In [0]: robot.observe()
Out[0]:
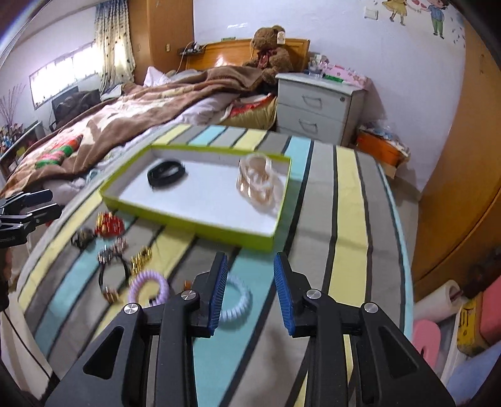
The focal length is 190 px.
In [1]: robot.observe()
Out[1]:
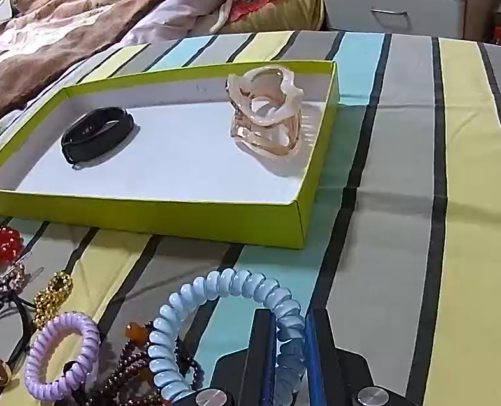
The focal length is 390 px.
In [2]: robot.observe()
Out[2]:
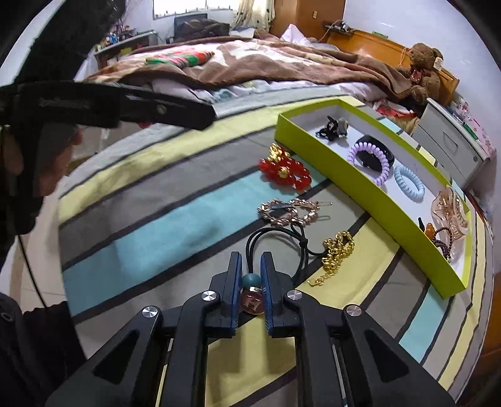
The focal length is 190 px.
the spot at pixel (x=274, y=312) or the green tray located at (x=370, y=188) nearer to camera The spot at pixel (x=274, y=312).
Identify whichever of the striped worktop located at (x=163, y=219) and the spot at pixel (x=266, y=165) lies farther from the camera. The spot at pixel (x=266, y=165).
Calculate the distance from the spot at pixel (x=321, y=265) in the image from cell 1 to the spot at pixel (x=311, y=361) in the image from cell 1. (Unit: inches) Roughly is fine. 4 inches.
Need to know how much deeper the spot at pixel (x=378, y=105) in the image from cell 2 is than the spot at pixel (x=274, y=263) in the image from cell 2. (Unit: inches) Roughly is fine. 19 inches.
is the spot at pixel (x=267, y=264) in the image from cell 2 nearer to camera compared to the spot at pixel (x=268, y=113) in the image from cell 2 Yep.
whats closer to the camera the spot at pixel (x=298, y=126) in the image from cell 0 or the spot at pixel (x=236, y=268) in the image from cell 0 The spot at pixel (x=236, y=268) in the image from cell 0.
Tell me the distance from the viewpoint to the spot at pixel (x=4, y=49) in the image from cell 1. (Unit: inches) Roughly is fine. 38 inches.
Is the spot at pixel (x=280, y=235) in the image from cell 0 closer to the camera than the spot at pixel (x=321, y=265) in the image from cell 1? Nope.
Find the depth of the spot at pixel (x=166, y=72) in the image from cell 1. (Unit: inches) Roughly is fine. 13 inches.
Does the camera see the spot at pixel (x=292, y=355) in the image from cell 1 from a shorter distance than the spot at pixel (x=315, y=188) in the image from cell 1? Yep.
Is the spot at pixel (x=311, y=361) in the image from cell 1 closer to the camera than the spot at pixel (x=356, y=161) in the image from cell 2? Yep.
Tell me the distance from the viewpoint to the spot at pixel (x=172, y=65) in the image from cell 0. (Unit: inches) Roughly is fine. 62 inches.
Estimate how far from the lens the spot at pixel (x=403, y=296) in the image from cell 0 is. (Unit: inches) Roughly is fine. 6 inches.
